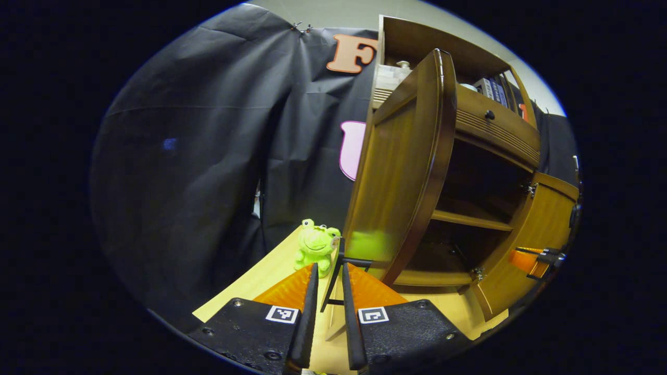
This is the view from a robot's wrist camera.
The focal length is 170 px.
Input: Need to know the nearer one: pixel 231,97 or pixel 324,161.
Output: Pixel 231,97
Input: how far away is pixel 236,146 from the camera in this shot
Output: 50.9 centimeters
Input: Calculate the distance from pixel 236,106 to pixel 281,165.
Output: 33.5 centimeters
